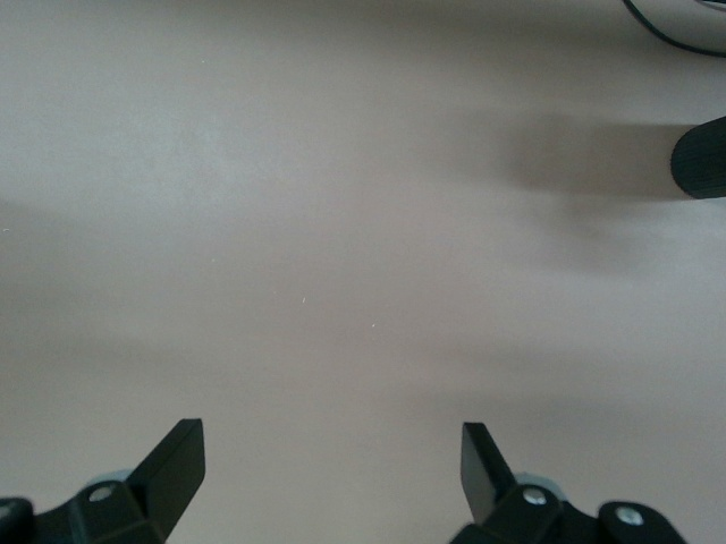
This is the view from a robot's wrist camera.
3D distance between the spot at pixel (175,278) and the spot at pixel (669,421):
69.5 centimetres.
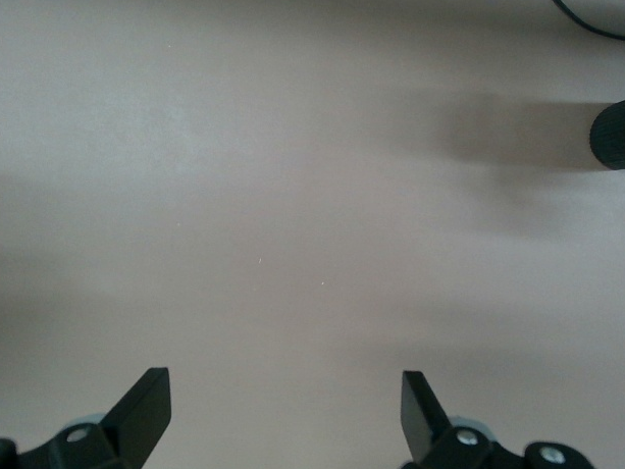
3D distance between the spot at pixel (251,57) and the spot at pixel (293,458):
60.4 centimetres.
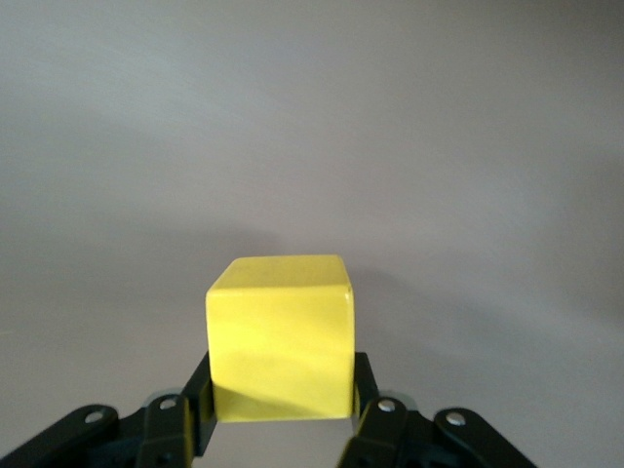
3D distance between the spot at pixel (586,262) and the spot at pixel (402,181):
12.7 centimetres.
